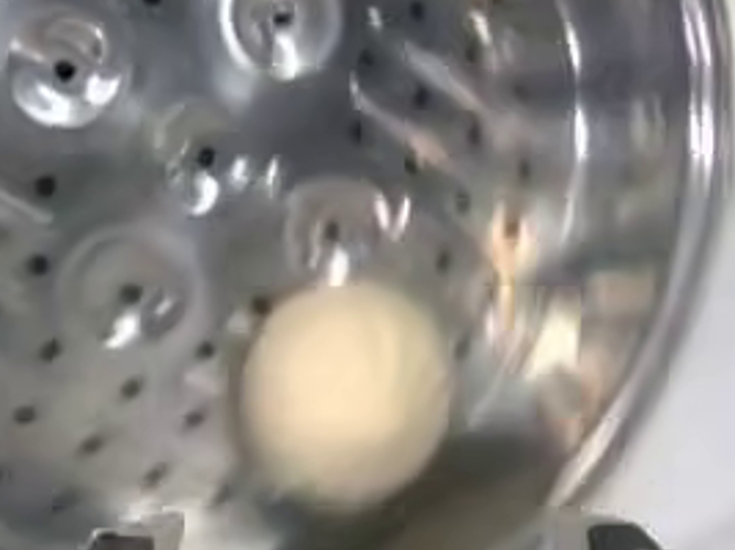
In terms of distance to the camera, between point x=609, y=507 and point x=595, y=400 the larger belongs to point x=609, y=507.
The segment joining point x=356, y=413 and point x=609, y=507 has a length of three hundred six millimetres.
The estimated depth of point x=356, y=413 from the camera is two hundred eighty-four millimetres.
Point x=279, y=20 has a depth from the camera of three hundred two millimetres.
